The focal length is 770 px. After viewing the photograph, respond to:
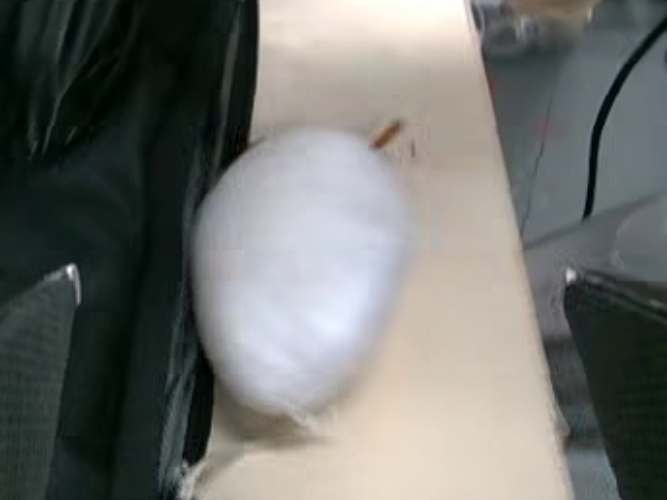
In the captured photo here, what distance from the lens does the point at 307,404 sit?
189 millimetres

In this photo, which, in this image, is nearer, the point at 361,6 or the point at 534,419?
the point at 534,419

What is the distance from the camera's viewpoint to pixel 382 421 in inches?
7.73

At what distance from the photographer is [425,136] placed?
0.251m

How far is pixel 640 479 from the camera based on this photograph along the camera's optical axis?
0.293 ft

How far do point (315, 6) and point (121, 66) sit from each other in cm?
10.5

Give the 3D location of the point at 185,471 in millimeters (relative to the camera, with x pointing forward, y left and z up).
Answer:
(185, 36, -54)

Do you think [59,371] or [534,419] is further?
[534,419]

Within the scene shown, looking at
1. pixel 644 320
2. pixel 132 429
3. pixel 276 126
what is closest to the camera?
pixel 644 320

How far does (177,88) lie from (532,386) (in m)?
0.133

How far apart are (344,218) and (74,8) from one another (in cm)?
9.5

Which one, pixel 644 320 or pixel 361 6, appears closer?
pixel 644 320

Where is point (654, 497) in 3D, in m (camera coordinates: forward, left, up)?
(0.086, -0.034, -0.026)

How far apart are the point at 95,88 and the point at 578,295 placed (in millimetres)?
153

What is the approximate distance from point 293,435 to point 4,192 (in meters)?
0.102

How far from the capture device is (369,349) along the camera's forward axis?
0.201 metres

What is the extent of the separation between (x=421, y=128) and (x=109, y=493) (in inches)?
5.85

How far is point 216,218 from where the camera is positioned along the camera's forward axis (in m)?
0.213

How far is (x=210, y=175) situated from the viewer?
0.228 meters

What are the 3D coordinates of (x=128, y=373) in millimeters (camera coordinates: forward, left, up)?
(188, 51, -31)

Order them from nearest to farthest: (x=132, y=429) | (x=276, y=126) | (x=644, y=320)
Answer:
1. (x=644, y=320)
2. (x=132, y=429)
3. (x=276, y=126)

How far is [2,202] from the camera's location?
7.90 inches

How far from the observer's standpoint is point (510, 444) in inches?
7.64
